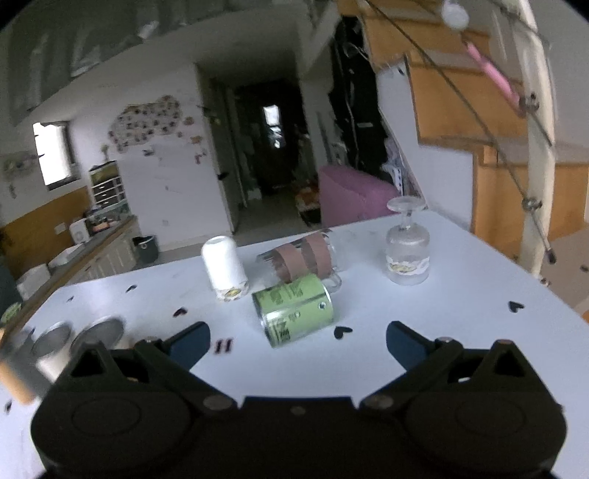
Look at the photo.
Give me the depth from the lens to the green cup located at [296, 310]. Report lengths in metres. I'd say 0.313 m.
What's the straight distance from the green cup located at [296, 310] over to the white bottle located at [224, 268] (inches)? They're about 6.8 in apart.
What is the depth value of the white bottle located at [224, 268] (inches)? It's 17.1 in away.
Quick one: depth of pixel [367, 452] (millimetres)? I'd estimate 40 mm.
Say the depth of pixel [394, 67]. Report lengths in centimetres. It's about 62.2 cm away.
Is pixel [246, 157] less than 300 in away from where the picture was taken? Yes
